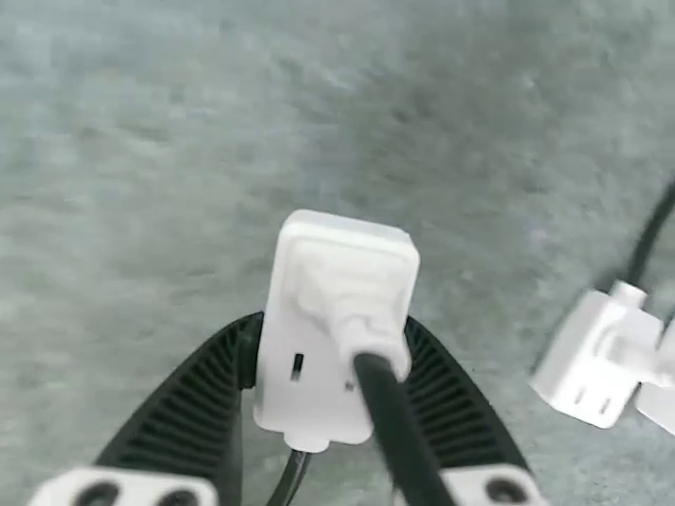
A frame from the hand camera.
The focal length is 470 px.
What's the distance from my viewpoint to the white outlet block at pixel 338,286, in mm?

108 mm

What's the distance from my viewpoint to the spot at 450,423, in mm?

92 mm

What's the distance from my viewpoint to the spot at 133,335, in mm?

194 mm

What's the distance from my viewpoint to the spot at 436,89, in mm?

180 mm

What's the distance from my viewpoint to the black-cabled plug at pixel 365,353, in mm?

90 mm

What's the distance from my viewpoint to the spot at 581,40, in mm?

179 mm

